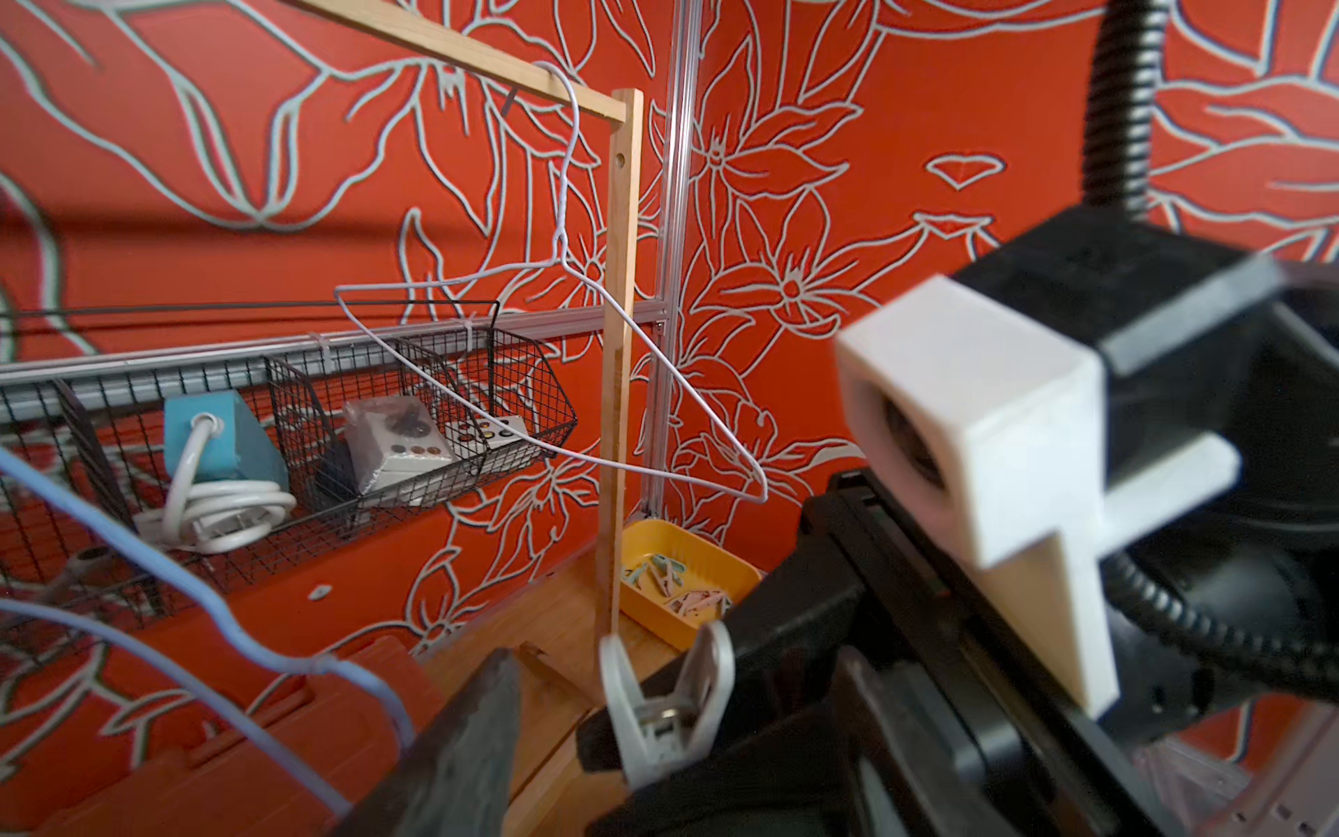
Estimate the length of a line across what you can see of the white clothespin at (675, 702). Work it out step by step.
Real size ≈ 2.8 cm
Opposite edges: (609, 714), (730, 694)
Apparent size = sqrt((730 - 609)^2 + (714 - 694)^2) = 123 px
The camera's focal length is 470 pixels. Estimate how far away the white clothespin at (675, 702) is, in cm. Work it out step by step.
Distance from the camera = focal length * real size / apparent size = 470 * 2.8 / 123 = 10.7 cm
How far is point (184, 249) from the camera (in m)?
0.365
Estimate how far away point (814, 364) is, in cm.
76.5
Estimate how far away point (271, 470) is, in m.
0.360
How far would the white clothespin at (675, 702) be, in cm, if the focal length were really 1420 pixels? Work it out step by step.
Distance from the camera = focal length * real size / apparent size = 1420 * 2.8 / 123 = 32.3 cm
